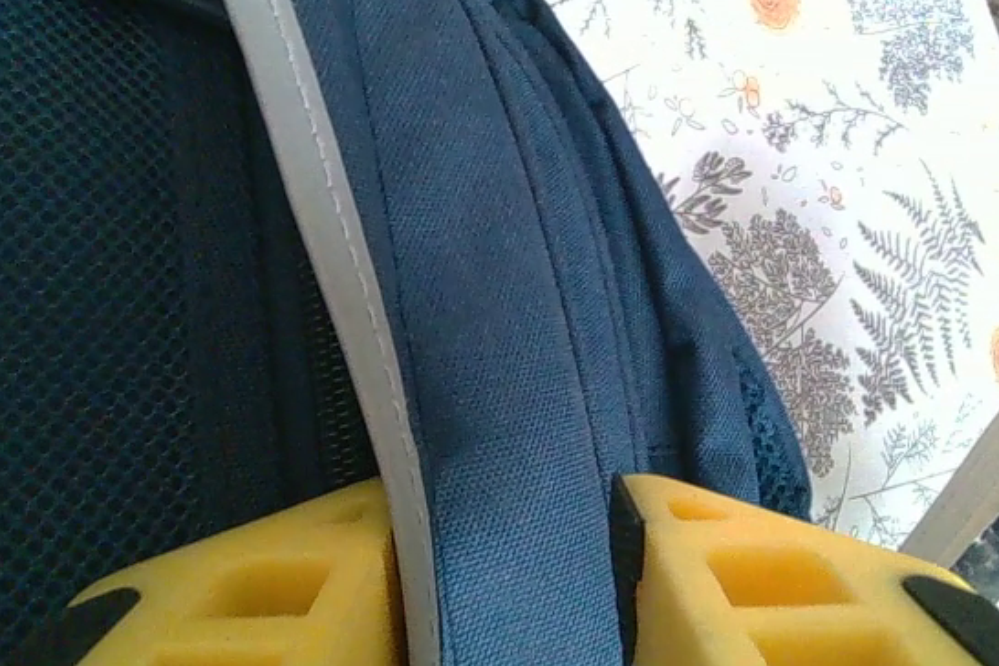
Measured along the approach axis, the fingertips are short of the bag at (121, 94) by 1.8 cm.
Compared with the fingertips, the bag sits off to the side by 5.0 cm to the left.
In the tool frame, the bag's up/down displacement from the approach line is 5.0 cm up.
